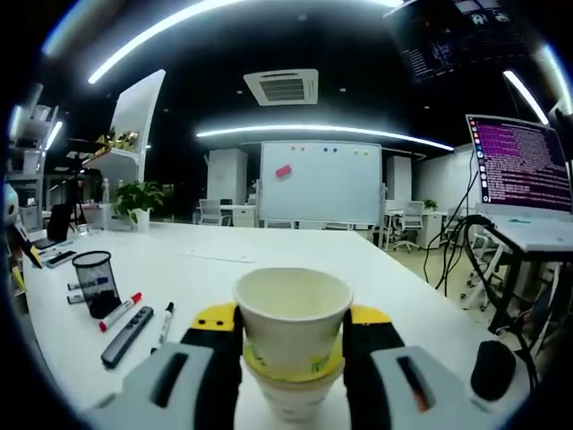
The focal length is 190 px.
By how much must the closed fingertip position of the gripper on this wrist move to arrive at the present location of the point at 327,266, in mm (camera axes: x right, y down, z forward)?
(81, 90, 392)

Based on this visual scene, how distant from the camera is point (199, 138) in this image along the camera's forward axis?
15.323 feet

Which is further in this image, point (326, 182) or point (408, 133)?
point (408, 133)

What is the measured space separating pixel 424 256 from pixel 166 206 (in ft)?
20.691

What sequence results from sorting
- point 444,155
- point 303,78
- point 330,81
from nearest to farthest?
point 303,78
point 330,81
point 444,155

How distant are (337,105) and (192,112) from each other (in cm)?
276.5

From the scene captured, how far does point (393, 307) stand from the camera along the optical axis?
27.9 cm

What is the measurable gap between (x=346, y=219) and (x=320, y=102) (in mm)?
2535

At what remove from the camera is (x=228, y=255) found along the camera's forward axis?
582 millimetres

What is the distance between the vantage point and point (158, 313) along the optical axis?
22.4 cm

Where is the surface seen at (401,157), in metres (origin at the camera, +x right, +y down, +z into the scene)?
(3.403, -1.855, 5.135)

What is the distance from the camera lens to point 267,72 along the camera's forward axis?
1827 millimetres

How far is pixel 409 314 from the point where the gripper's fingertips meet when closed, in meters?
0.248

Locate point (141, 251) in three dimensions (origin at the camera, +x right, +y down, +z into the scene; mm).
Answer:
(-564, 132, 518)

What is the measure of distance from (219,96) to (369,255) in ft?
10.566

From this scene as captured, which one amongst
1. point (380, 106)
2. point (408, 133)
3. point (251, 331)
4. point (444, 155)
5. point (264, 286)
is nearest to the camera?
point (251, 331)

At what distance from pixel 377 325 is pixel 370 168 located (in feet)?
4.400

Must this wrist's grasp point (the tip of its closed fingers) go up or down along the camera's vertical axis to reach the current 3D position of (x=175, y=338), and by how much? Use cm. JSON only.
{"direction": "down", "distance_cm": 11.4}

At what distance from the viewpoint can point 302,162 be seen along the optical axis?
1319mm

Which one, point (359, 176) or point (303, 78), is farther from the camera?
point (303, 78)

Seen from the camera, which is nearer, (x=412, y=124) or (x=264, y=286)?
(x=264, y=286)

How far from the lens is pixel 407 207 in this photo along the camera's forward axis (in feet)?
10.343

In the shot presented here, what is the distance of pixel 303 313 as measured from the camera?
0.411ft

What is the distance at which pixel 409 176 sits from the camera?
5176 millimetres

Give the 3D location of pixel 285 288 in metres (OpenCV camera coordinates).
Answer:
(-0.007, 0.052, 0.128)

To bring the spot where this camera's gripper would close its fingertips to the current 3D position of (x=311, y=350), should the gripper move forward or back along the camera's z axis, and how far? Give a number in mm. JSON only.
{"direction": "back", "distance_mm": 48}

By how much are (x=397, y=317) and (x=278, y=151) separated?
129.2 centimetres
